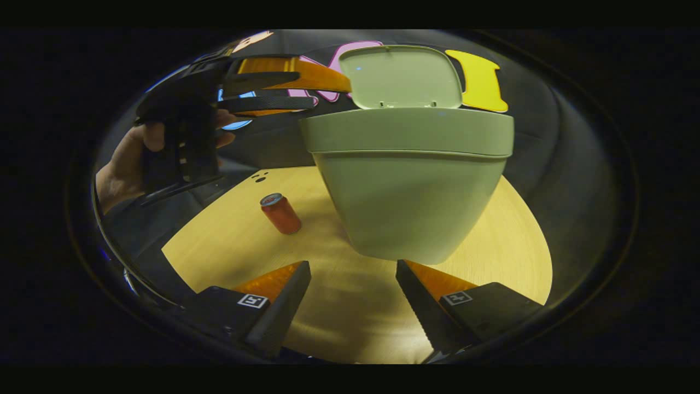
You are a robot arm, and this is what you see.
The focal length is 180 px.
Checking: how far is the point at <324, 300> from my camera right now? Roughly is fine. about 24 cm
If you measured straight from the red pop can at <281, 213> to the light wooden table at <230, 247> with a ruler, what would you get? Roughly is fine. about 22 cm
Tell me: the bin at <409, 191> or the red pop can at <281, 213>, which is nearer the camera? the bin
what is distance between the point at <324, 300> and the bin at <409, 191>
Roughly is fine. about 23 cm
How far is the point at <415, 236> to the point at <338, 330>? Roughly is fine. about 19 cm
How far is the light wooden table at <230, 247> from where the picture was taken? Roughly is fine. about 38 cm
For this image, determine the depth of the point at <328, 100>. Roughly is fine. about 45 cm
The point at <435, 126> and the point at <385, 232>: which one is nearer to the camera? the point at <435, 126>
